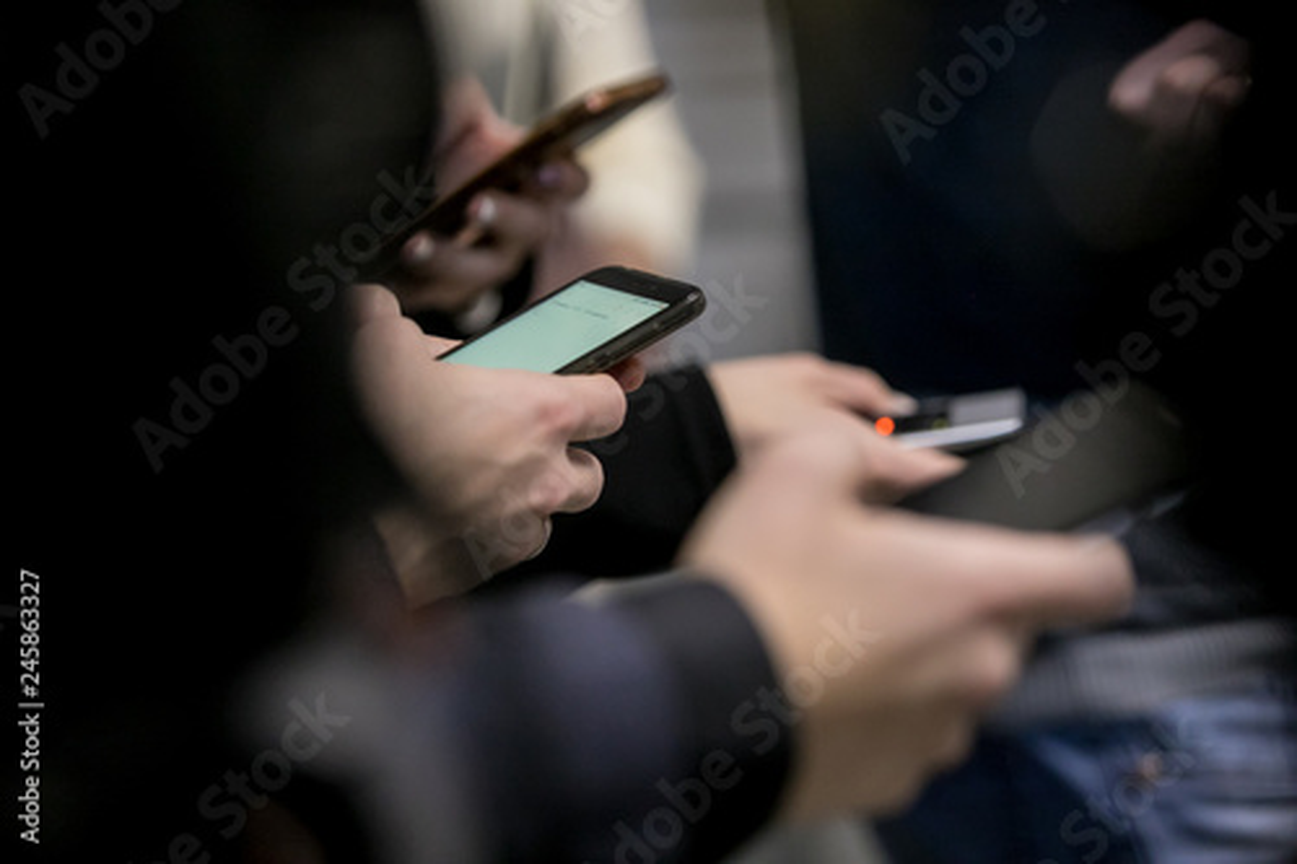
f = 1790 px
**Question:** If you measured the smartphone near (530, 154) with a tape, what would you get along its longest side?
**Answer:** 13.0 centimeters

